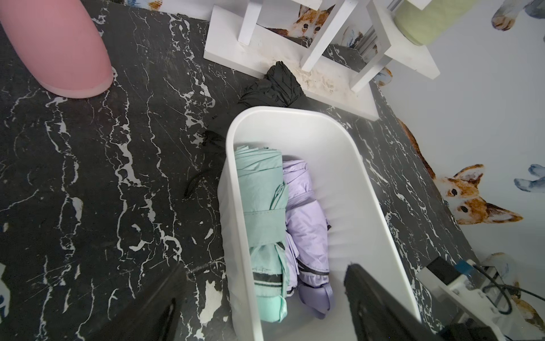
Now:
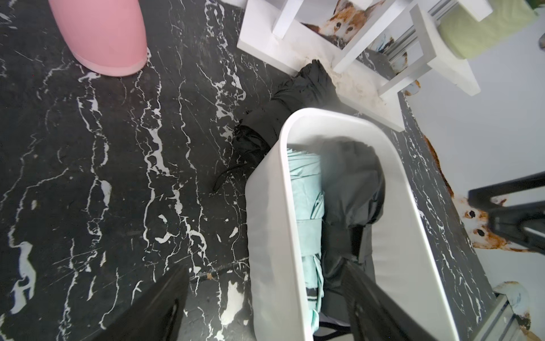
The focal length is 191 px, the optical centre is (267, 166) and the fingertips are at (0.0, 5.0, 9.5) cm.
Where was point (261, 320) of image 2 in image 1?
[235, 313]
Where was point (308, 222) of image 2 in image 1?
[267, 213]
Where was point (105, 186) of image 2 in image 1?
[76, 202]
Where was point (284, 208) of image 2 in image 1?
[232, 202]
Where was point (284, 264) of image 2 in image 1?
[240, 252]
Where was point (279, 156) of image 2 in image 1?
[227, 153]
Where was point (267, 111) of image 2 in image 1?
[231, 114]
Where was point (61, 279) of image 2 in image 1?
[36, 295]
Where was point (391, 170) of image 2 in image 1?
[348, 156]
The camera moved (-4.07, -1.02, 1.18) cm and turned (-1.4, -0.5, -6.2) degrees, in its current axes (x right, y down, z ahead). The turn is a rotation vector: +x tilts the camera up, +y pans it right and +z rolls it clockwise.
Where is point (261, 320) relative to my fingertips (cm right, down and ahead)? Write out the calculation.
Same point in image 1: (235, 313)
Lens distortion: small
Without the rotation = (235, 313) rotated by (1.4, 0.5, 6.2) degrees = (222, 301)
Parallax in x = 222 - 261 = -39 px
Pixels from centre = 222 - 267 = -45 px
Depth = (focal length * move right - pixels from centre * move ahead) / parallax = (191 * (-4.07) - (-45) * 1.18) / (-39) = (-777.37 - (-53.1)) / (-39) = -724.27 / (-39) = 18.6 cm
Right of the camera ~ -0.5 cm
Down from the camera ~ 14.1 cm
From the fingertips = (right, down, depth) - fingertips = (-0.5, 14.1, 18.6) - (0.0, 5.0, 9.5) = (-0.5, 9.1, 9.1) cm
Between the fingers? no
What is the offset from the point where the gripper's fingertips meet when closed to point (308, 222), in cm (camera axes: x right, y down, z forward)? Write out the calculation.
Same point in image 1: (267, 213)
Lens distortion: small
Without the rotation = (267, 213) rotated by (1.4, 0.5, 6.2) degrees = (264, 208)
Parallax in x = 264 - 308 = -44 px
Pixels from centre = 264 - 267 = -3 px
Depth = (focal length * move right - pixels from centre * move ahead) / parallax = (191 * (-4.07) - (-3) * 1.18) / (-44) = (-777.37 - (-3.54)) / (-44) = -773.83 / (-44) = 17.6 cm
Right of the camera ~ 3.8 cm
Down from the camera ~ 4.9 cm
From the fingertips = (right, down, depth) - fingertips = (3.8, 4.9, 17.6) - (0.0, 5.0, 9.5) = (3.8, -0.1, 8.1) cm
Between the fingers? no
